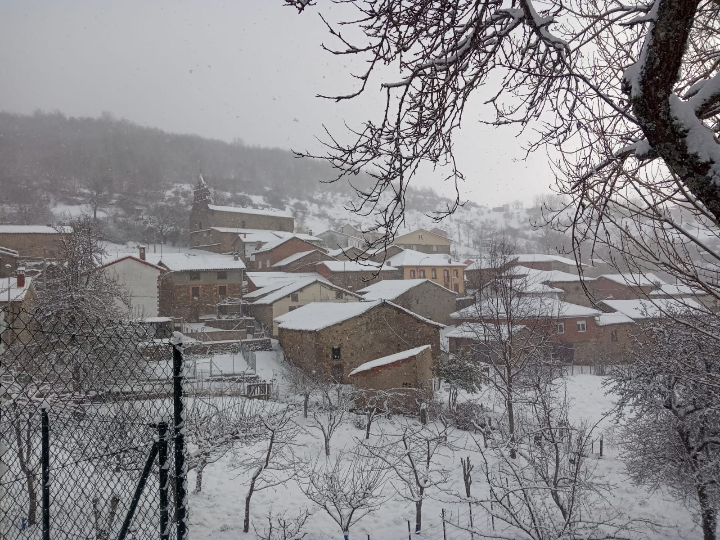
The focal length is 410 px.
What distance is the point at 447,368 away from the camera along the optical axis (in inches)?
655

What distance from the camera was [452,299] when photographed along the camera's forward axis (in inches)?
1134

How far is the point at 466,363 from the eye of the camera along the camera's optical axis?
1470cm

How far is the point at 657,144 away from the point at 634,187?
2.87 feet

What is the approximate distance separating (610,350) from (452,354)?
11.4 metres

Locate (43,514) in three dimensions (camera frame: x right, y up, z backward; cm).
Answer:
(-253, -196, -328)

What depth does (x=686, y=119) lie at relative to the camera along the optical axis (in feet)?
5.78

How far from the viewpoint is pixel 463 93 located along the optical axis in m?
2.92

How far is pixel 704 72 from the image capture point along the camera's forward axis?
339 centimetres

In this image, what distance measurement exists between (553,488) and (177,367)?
19.3 ft

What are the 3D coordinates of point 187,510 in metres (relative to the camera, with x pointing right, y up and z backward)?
(-1.30, -1.82, -3.09)

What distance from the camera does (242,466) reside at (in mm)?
9875

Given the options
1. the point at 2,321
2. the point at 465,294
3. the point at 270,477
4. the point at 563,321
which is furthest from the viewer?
the point at 465,294

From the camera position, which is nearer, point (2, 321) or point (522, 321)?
point (2, 321)

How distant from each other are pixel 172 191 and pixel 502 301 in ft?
216

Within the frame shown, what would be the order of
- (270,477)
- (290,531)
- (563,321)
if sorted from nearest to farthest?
(290,531) < (270,477) < (563,321)

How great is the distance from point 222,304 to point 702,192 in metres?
28.9

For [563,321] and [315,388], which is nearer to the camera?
[315,388]

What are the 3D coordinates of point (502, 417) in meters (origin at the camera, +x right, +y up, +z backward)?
(4.40, -4.55, -12.65)

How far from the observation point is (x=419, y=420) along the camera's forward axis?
13.2m

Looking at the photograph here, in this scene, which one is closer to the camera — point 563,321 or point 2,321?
point 2,321

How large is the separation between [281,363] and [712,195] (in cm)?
1933

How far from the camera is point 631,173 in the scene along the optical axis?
2.97 m
